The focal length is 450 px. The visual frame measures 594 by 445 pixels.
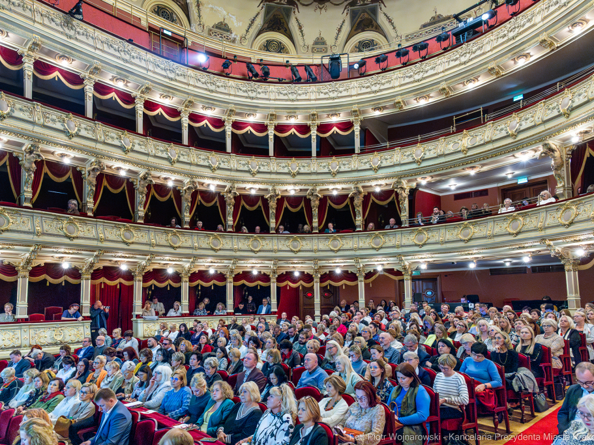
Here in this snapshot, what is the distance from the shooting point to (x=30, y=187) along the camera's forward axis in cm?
1288

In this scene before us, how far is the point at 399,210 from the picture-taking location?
62.0 feet

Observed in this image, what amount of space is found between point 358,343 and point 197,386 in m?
2.49

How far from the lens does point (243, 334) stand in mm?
10318

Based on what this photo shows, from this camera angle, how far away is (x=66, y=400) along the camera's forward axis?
5.27 metres

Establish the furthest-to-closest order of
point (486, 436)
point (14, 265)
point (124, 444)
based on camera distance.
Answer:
1. point (14, 265)
2. point (486, 436)
3. point (124, 444)

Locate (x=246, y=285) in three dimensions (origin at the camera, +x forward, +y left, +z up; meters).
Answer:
(19.33, 2.21, -2.74)

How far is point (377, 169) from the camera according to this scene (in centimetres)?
1816

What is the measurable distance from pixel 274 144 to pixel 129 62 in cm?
768

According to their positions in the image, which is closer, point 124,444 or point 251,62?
point 124,444

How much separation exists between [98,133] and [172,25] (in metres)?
7.64

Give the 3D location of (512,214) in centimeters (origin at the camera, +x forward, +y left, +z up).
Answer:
(1406, -666, 24)

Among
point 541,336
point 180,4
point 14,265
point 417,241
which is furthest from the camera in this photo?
point 180,4

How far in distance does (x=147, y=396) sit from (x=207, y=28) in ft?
61.9

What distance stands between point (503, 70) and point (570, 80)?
2.04m

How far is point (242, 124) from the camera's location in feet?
63.5

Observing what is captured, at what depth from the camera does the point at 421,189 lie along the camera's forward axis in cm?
1910

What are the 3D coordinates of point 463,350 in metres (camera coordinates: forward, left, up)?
(6.20, -2.27, -1.76)

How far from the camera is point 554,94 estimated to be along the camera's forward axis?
518 inches

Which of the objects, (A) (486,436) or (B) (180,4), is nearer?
(A) (486,436)

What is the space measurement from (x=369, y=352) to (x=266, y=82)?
1511cm

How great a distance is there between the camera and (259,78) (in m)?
19.7

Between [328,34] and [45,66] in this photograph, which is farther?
[328,34]
